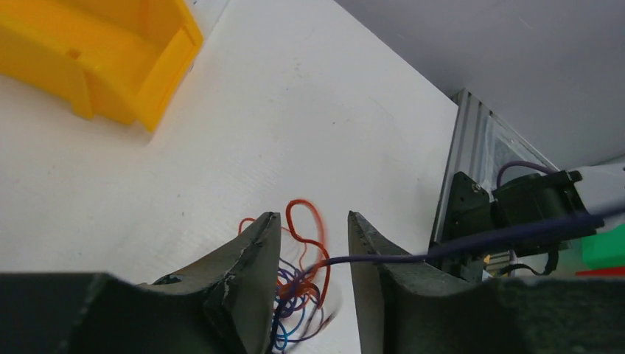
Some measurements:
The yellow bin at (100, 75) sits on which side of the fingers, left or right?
Left.

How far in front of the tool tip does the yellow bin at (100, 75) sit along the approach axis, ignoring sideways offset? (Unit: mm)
Roughly 119 mm.

